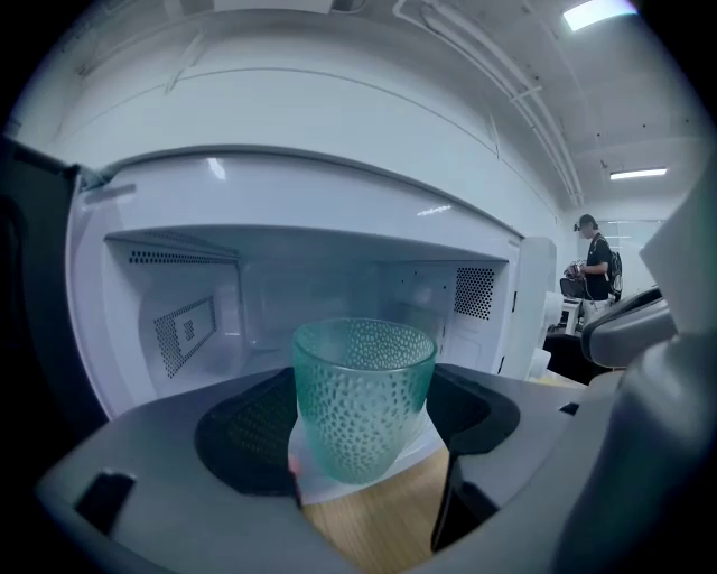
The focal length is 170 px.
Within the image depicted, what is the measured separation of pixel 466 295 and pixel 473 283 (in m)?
0.02

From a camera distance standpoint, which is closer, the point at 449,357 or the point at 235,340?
the point at 449,357

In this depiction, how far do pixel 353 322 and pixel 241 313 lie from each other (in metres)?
0.25

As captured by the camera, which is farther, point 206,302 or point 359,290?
point 359,290

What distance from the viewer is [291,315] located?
12.41 inches

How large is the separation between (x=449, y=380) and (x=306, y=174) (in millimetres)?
100

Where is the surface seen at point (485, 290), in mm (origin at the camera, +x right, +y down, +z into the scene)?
(136, 5, 158)

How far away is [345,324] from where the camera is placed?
0.344ft

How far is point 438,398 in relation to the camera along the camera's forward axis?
0.07 m

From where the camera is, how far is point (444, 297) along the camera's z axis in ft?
0.69

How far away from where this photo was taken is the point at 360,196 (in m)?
0.07

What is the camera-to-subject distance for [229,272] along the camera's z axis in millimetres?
225

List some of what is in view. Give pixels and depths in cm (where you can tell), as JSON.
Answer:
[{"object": "person", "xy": [593, 265]}, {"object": "white microwave", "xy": [335, 280], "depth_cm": 34.0}, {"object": "teal dimpled glass cup", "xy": [363, 396]}]

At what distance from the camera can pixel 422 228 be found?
8.2cm

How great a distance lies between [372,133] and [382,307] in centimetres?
31.3

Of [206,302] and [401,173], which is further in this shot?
[206,302]

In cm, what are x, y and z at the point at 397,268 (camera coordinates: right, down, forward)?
(6.9, -3.3, 30.6)

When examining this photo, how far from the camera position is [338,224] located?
64 millimetres
